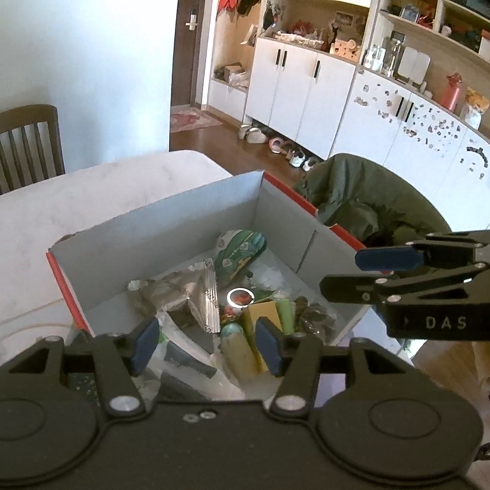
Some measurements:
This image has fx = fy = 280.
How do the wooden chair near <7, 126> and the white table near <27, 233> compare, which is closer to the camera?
The white table.
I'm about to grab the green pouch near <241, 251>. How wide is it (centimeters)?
About 6.5 cm.
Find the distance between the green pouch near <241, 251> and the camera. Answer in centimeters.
About 32.3 cm.
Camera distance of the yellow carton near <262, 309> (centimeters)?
About 28.1 cm.
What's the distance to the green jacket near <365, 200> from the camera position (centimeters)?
About 64.4 cm.
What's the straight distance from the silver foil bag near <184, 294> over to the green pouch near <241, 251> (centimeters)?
About 8.6 cm.
